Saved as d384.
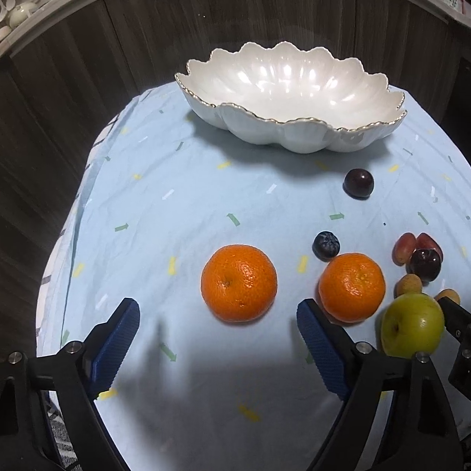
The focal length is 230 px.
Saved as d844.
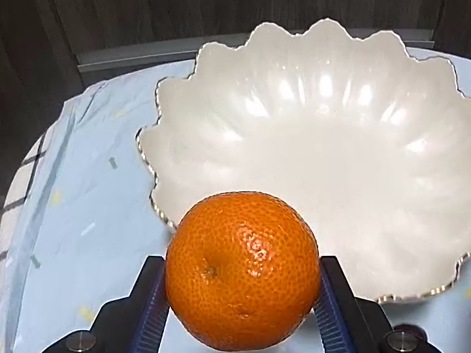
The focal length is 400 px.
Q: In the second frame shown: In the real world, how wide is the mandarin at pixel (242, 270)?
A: Maybe 4.1 centimeters.
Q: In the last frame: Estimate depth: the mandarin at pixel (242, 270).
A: The mandarin at pixel (242, 270) sits about 9.7 centimeters away.
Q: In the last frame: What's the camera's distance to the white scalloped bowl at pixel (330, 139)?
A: Approximately 36.0 centimeters.
